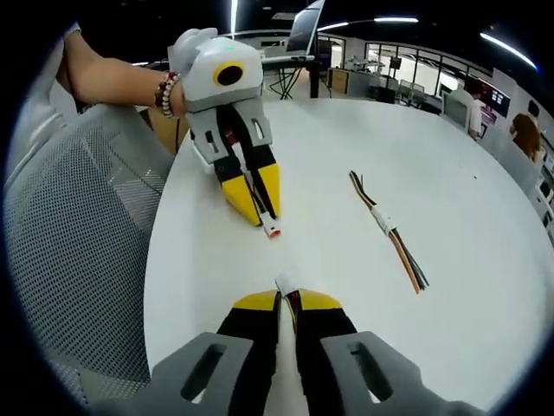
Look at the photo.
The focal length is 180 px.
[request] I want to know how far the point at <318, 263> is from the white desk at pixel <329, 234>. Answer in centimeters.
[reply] 3.2 cm
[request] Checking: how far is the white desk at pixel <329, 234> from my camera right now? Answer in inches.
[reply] 6.4 in
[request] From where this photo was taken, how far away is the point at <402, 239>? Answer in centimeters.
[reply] 15.3 cm
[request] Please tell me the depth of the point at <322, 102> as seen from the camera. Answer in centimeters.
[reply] 49.8 cm
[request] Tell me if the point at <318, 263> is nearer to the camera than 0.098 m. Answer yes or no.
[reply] no
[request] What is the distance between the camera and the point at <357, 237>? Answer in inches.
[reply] 6.3 in
